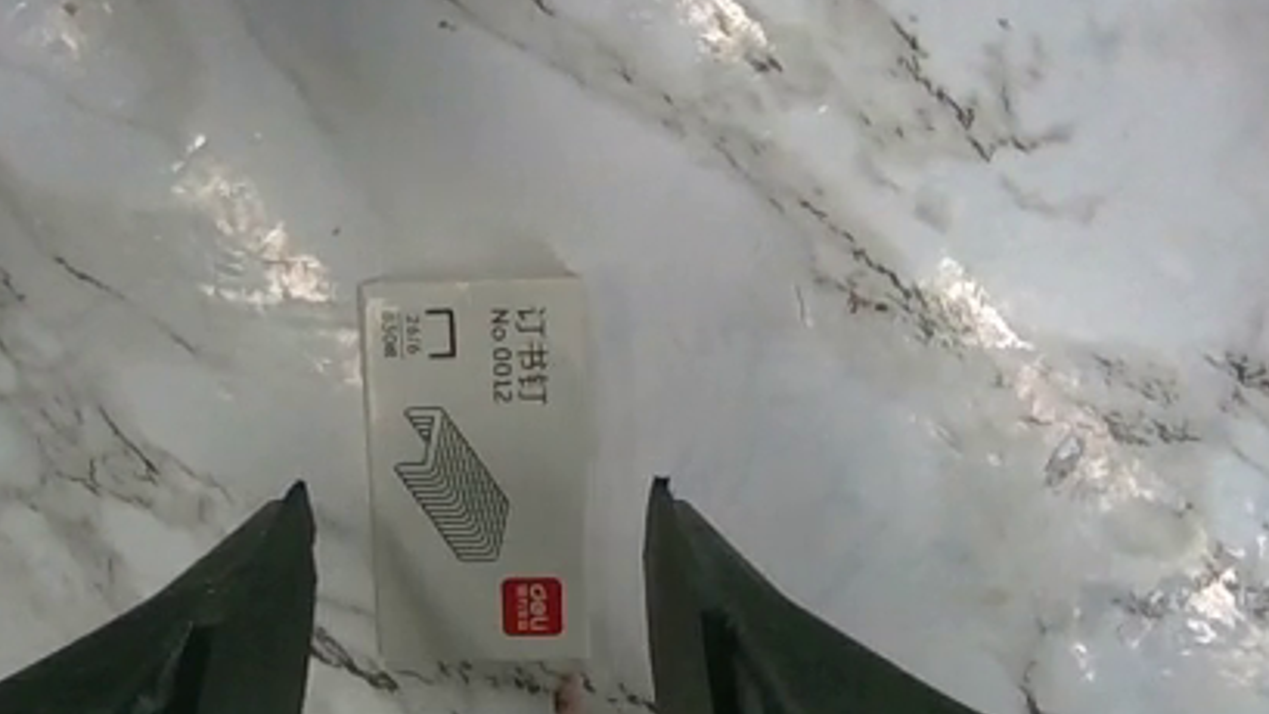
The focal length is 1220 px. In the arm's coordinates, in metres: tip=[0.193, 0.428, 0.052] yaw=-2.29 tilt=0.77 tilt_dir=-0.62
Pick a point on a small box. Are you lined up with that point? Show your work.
Small box: at (479, 389)
Going straight down, the gripper lands at: (496, 492)
Offset right in the image ≈ -0.002 m
Offset up in the image ≈ 0.014 m
Image right, in the arm's axes = (cos(yaw), sin(yaw)) = (cos(-2.29), sin(-2.29)) = (-0.659, -0.752)
Image up, in the arm's axes = (-sin(yaw), cos(yaw)) = (0.752, -0.659)
Move = offset right × image right + offset up × image up = -0.002 × (-0.659, -0.752) + 0.014 × (0.752, -0.659) = (0.012, -0.008) m
Target = tip + move = (0.193, 0.428) + (0.012, -0.008) = (0.205, 0.420) m
Distance to move = √(0.012² + (-0.008)²) = 0.014 m
Lined up (within 0.02 m)? 0.014 < 0.02, so yes
